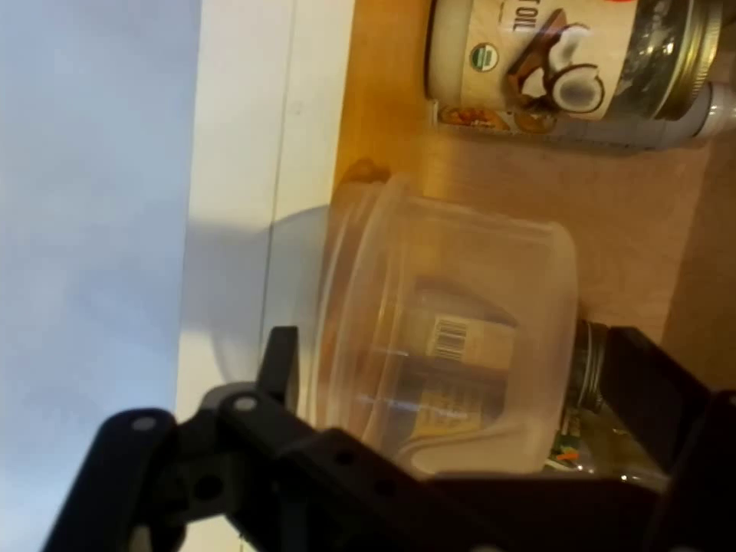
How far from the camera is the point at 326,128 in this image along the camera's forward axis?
6.80 inches

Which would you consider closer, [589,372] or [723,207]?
[589,372]

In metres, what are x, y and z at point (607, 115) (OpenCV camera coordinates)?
(0.128, -0.086, 0.309)

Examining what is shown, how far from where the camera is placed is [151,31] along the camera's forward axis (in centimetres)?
49.9

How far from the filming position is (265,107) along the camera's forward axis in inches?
6.90

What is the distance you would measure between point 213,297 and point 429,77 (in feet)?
0.630

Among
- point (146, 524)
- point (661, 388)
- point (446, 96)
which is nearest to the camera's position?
point (146, 524)

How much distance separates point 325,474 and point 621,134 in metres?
0.340

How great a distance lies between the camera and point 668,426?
0.429 feet

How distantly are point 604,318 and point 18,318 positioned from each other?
57.4cm

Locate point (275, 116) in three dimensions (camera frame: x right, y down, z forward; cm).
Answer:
(-2.9, -5.0, 17.5)

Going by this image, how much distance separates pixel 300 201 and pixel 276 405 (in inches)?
3.26

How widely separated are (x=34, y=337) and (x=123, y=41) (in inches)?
12.70

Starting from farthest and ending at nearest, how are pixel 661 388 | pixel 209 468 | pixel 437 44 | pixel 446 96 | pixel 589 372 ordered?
pixel 589 372 → pixel 446 96 → pixel 437 44 → pixel 661 388 → pixel 209 468

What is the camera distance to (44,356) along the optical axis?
59.2cm

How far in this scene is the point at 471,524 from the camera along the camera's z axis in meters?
0.075

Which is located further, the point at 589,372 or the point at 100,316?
the point at 100,316

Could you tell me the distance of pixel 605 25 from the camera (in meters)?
0.277

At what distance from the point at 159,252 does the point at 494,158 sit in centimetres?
32.8

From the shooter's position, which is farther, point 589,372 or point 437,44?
point 589,372

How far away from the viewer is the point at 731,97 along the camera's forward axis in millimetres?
350

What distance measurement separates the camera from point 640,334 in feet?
0.496

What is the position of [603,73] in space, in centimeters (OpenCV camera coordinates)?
(11.6, -10.0, 28.5)
